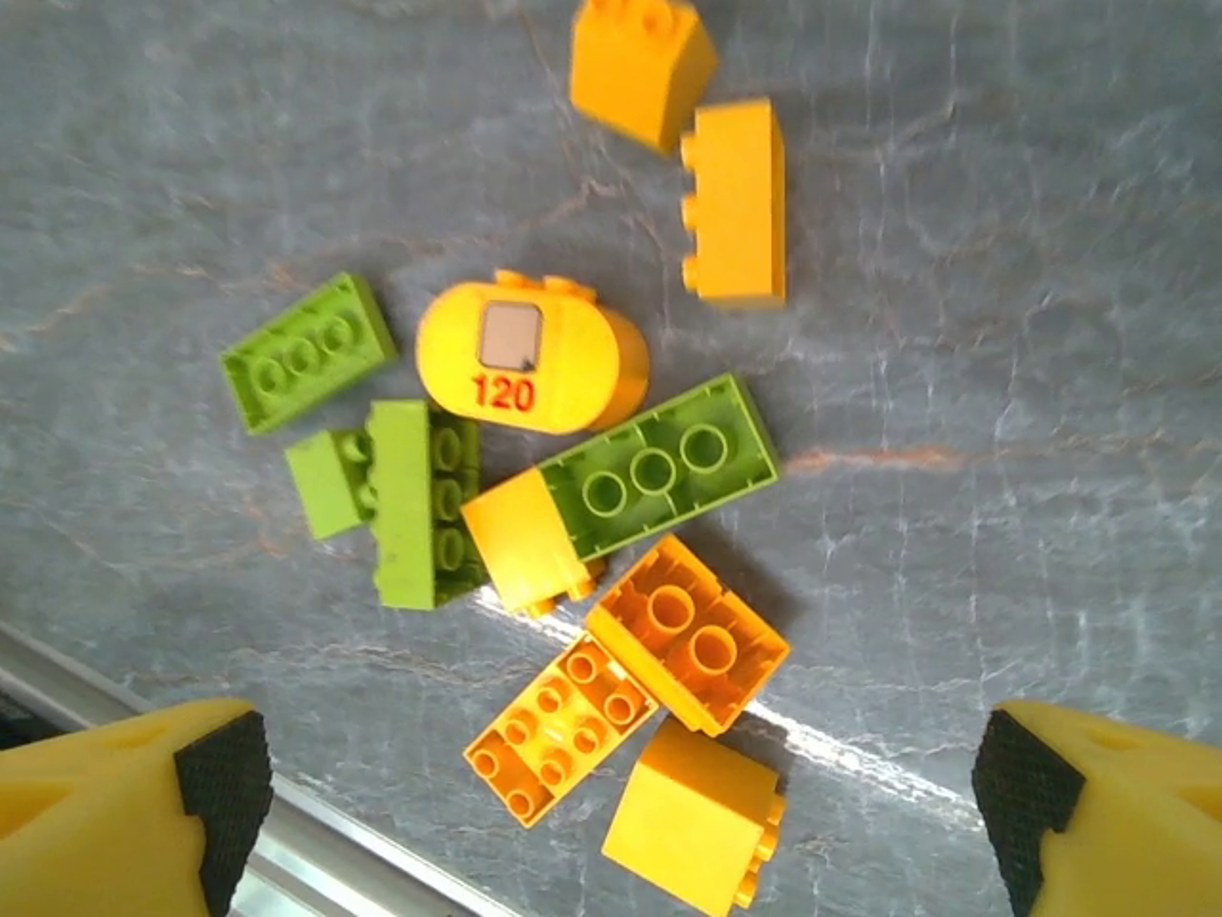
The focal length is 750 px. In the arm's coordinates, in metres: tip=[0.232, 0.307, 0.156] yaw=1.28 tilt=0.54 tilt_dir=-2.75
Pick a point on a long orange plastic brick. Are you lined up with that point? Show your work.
Long orange plastic brick: at (673, 625)
Going straight down, the gripper lands at: (782, 551)
Offset right in the image ~ -0.028 m
Offset up in the image ~ -0.019 m
Image right, in the arm's axes = (cos(yaw), sin(yaw)) = (cos(1.28), sin(1.28)) = (0.287, 0.958)
Image up, in the arm's axes = (-sin(yaw), cos(yaw)) = (-0.958, 0.287)
Move = offset right * image right + offset up * image up = -0.028 * (0.287, 0.958) + (-0.019) * (-0.958, 0.287) = (0.010, -0.032) m
Target = tip + move = (0.232, 0.307) + (0.010, -0.032) = (0.242, 0.275) m
Length of the move = sqrt(0.010**2 + (-0.032)**2) = 0.034 m
Lined up (within 0.02 m)? 0.034 >= 0.02, so no
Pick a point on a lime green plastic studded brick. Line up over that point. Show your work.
Lime green plastic studded brick: at (316, 348)
Going straight down, the gripper lands at: (782, 551)
Offset right in the image ~ -0.158 m
Offset up in the image ~ 0.063 m
Image right, in the arm's axes = (cos(yaw), sin(yaw)) = (cos(1.28), sin(1.28)) = (0.287, 0.958)
Image up, in the arm's axes = (-sin(yaw), cos(yaw)) = (-0.958, 0.287)
Move = offset right * image right + offset up * image up = -0.158 * (0.287, 0.958) + 0.063 * (-0.958, 0.287) = (-0.106, -0.133) m
Target = tip + move = (0.232, 0.307) + (-0.106, -0.133) = (0.126, 0.174) m
Length of the move = sqrt((-0.106)**2 + (-0.133)**2) = 0.170 m
Lined up before moving (within 0.02 m)? 0.170 >= 0.02, so no
